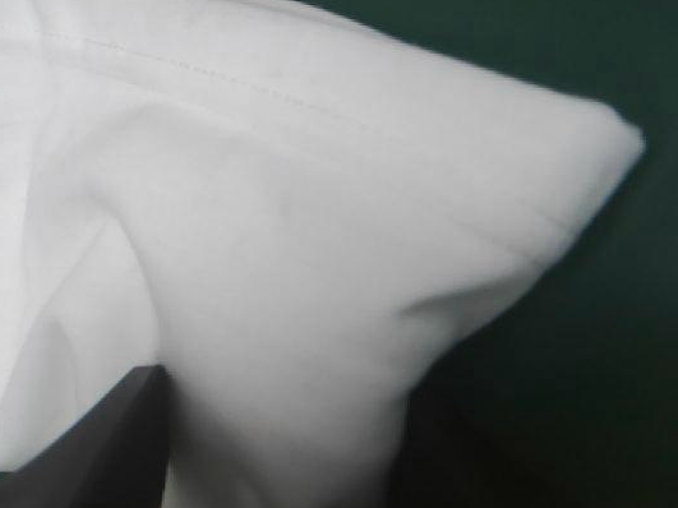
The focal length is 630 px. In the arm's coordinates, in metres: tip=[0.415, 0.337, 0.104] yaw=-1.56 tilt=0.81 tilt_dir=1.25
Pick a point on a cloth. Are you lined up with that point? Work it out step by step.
Cloth: at (271, 199)
Where the gripper would land if lowered straight down: (274, 413)
Error right in the image ≈ 0.005 m
Error up in the image ≈ 0.042 m
Image right, in the arm's axes = (cos(yaw), sin(yaw)) = (cos(-1.56), sin(-1.56)) = (0.011, -1.000)
Image up, in the arm's axes = (-sin(yaw), cos(yaw)) = (1.000, 0.011)
Move = error right × image right + error up × image up = 0.005 × (0.011, -1.000) + 0.042 × (1.000, 0.011) = (0.042, -0.005) m
New position = tip + move = (0.415, 0.337) + (0.042, -0.005) = (0.457, 0.332) m
Length of the move = √(0.042² + (-0.005)²) = 0.042 m
Lined up (within 0.02 m)? 0.042 ≥ 0.02, so no
